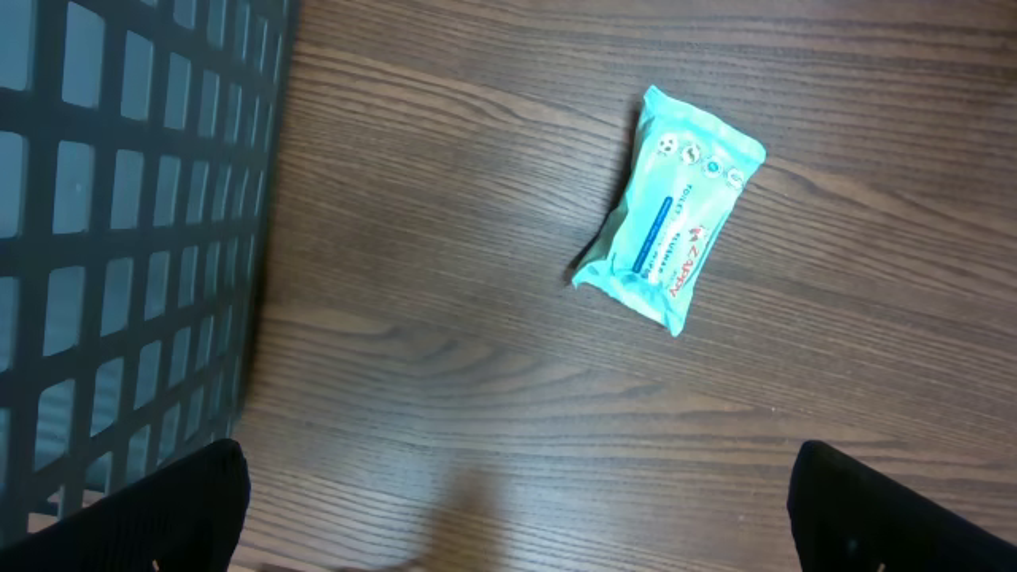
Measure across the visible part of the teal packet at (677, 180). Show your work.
True size ≈ 12.4 cm
Edge pixels: (619, 301), (710, 114)
Size in the image = √((710 - 619)² + (301 - 114)²) = 208 px
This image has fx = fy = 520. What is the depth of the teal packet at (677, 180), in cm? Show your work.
Distance = focal length × true size / size in the image = 520 × 12.4 / 208 = 31.0 cm
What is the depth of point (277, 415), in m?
0.357
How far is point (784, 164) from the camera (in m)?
0.332
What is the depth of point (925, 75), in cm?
32.4
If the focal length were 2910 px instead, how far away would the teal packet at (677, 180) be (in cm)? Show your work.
Distance = focal length × true size / size in the image = 2910 × 12.4 / 208 = 173.5 cm
